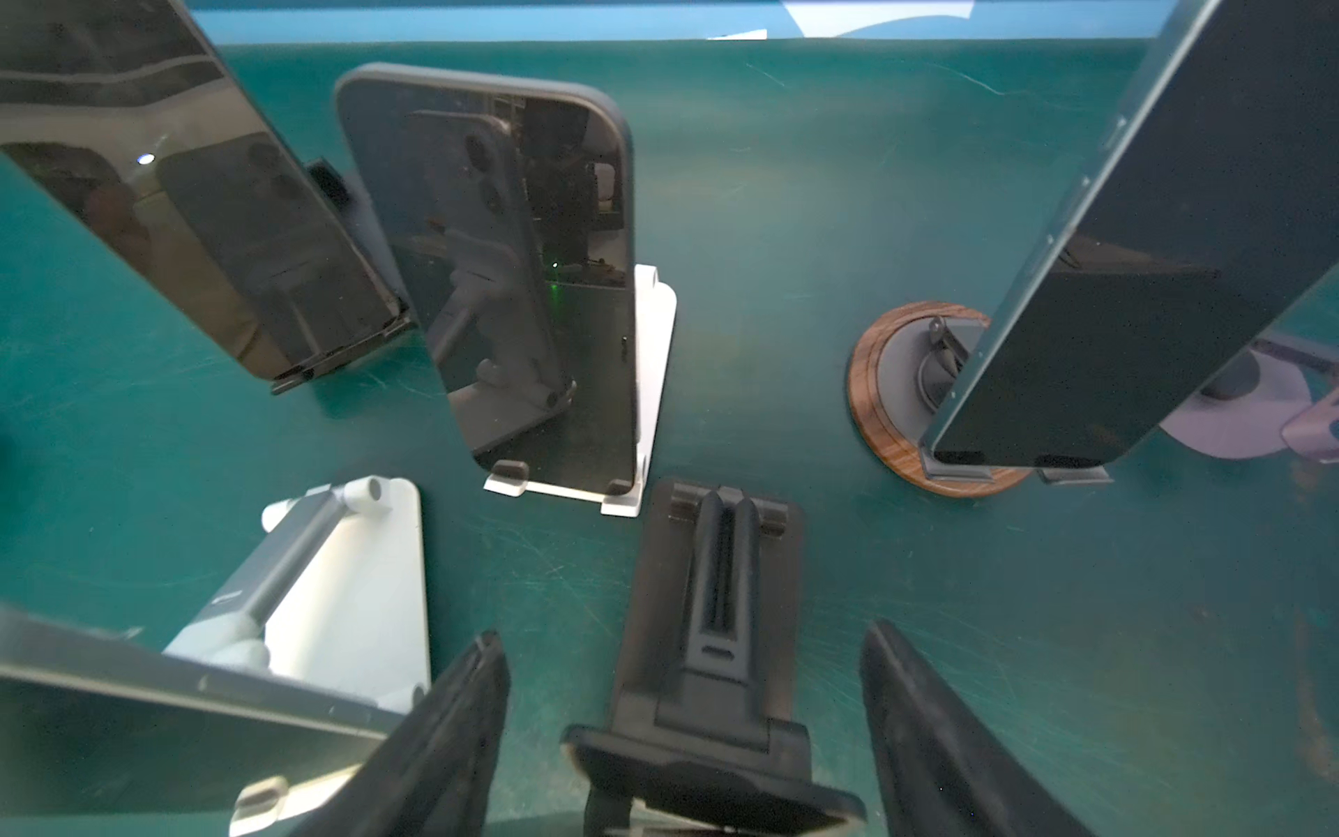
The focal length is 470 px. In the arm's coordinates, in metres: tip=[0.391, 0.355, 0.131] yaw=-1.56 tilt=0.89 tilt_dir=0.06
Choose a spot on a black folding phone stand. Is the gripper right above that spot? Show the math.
Black folding phone stand: at (713, 566)
Where the gripper would land: (674, 642)
Offset right in the image ≈ 0.012 m
Offset up in the image ≈ 0.021 m
Image right, in the arm's axes = (cos(yaw), sin(yaw)) = (cos(-1.56), sin(-1.56)) = (0.011, -1.000)
Image up, in the arm's axes = (-sin(yaw), cos(yaw)) = (1.000, 0.011)
Move = offset right × image right + offset up × image up = 0.012 × (0.011, -1.000) + 0.021 × (1.000, 0.011) = (0.021, -0.012) m
Goal = tip + move = (0.391, 0.355) + (0.021, -0.012) = (0.412, 0.343) m
Length of the move = √(0.021² + (-0.012)²) = 0.024 m
Lined up (within 0.02 m)? 0.024 ≥ 0.02, so no
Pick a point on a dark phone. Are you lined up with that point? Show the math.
Dark phone: at (713, 785)
Where the gripper would land: (674, 642)
Offset right in the image ≈ 0.010 m
Offset up in the image ≈ -0.025 m
Image right, in the arm's axes = (cos(yaw), sin(yaw)) = (cos(-1.56), sin(-1.56)) = (0.011, -1.000)
Image up, in the arm's axes = (-sin(yaw), cos(yaw)) = (1.000, 0.011)
Move = offset right × image right + offset up × image up = 0.010 × (0.011, -1.000) + (-0.025) × (1.000, 0.011) = (-0.025, -0.010) m
Goal = tip + move = (0.391, 0.355) + (-0.025, -0.010) = (0.366, 0.345) m
Length of the move = √((-0.025)² + (-0.010)²) = 0.027 m
Lined up (within 0.02 m)? 0.027 ≥ 0.02, so no
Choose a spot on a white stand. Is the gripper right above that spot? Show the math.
White stand: at (652, 356)
Where the gripper would land: (674, 642)
Offset right in the image ≈ -0.013 m
Offset up in the image ≈ 0.117 m
Image right, in the arm's axes = (cos(yaw), sin(yaw)) = (cos(-1.56), sin(-1.56)) = (0.011, -1.000)
Image up, in the arm's axes = (-sin(yaw), cos(yaw)) = (1.000, 0.011)
Move = offset right × image right + offset up × image up = -0.013 × (0.011, -1.000) + 0.117 × (1.000, 0.011) = (0.117, 0.014) m
Goal = tip + move = (0.391, 0.355) + (0.117, 0.014) = (0.508, 0.369) m
Length of the move = √(0.117² + 0.014²) = 0.118 m
Lined up (within 0.02 m)? 0.118 ≥ 0.02, so no
